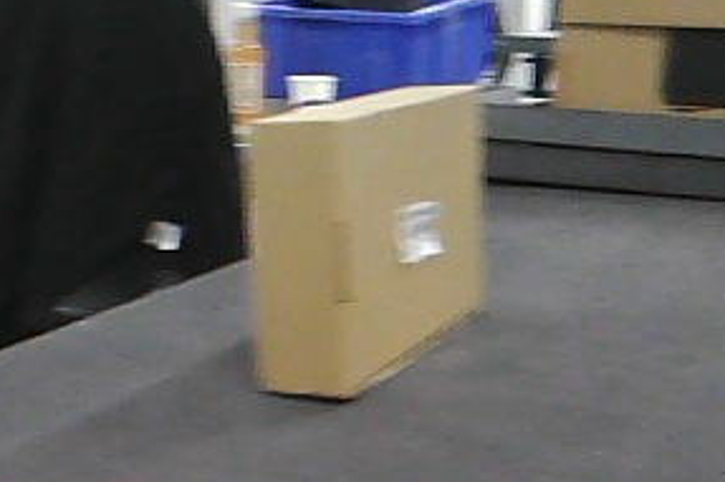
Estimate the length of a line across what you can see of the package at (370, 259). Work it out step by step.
Real size ≈ 16.1 cm
Edges: (361, 97), (377, 382)
Size in the image = √((377 - 361)² + (382 - 97)²) = 285 px
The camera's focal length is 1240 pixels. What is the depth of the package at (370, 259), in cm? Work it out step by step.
Depth = focal length × real size / size in the image = 1240 × 16.1 / 285 = 70.0 cm
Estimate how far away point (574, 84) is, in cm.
134.7
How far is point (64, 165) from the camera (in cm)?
112.6
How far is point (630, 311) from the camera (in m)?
0.86
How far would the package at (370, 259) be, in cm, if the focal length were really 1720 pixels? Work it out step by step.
Depth = focal length × real size / size in the image = 1720 × 16.1 / 285 = 97.2 cm
